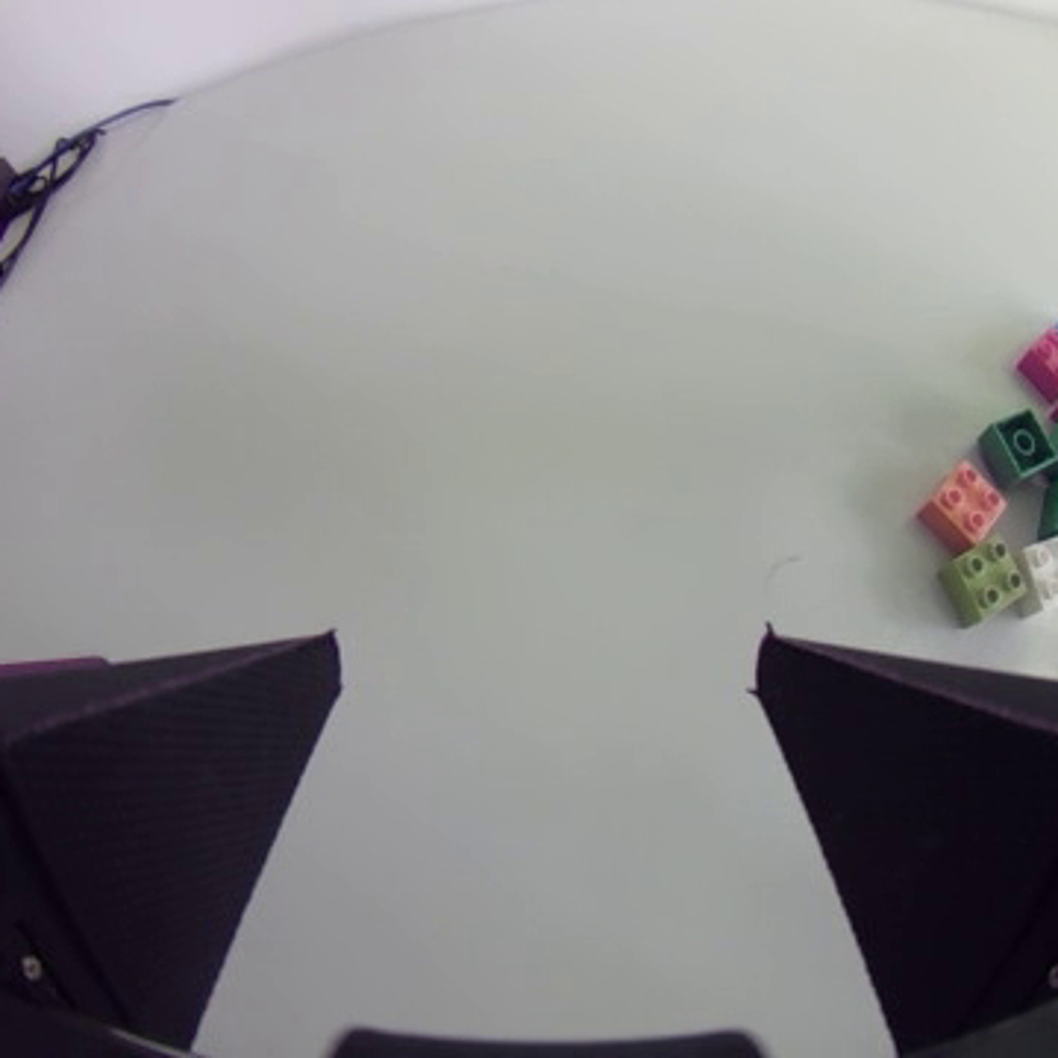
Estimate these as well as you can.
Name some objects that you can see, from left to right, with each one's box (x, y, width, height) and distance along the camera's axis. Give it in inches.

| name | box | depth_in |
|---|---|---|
| pink toy block | [920, 461, 85, 94] | 10.4 |
| dark green toy block | [940, 535, 89, 91] | 9.8 |
| dark green toy block | [979, 409, 79, 79] | 10.6 |

